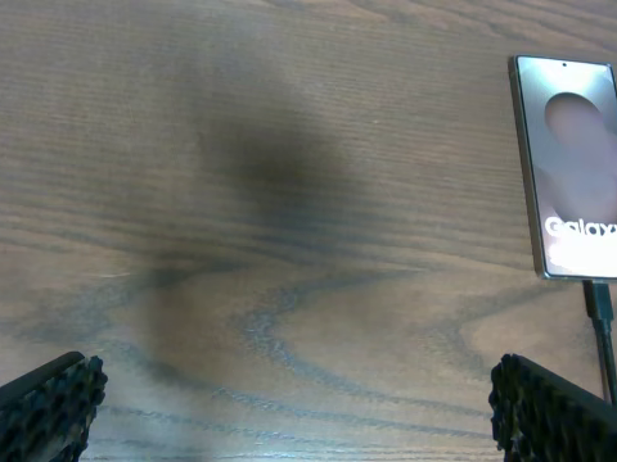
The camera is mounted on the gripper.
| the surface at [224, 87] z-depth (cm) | 26.3 |
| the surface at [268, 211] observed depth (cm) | 24.6 |
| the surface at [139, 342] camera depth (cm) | 21.4 |
